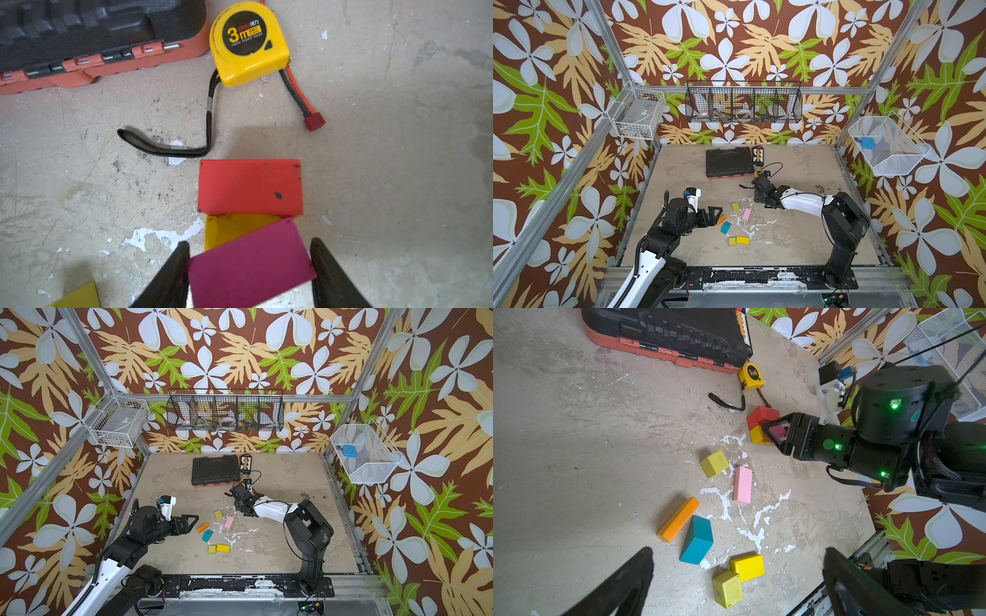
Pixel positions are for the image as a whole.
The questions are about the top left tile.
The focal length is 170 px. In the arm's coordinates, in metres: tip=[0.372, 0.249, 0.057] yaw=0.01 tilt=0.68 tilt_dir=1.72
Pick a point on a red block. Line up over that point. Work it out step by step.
Red block: at (250, 187)
Going straight down, the gripper lands at: (244, 251)
Error right in the picture ≈ 0.004 m
Error up in the picture ≈ 0.033 m
Picture right, in the arm's axes = (cos(yaw), sin(yaw)) = (cos(0.01), sin(0.01)) = (1.000, 0.010)
Picture up, in the arm's axes = (-sin(yaw), cos(yaw)) = (-0.010, 1.000)
Move = error right · picture right + error up · picture up = 0.004 · (1.000, 0.010) + 0.033 · (-0.010, 1.000) = (0.004, 0.033) m
Goal = tip + move = (0.372, 0.249) + (0.004, 0.033) = (0.376, 0.282) m
Distance to move = √(0.004² + 0.033²) = 0.033 m
Lined up before the move (within 0.02 m)? 0.033 ≥ 0.02, so no
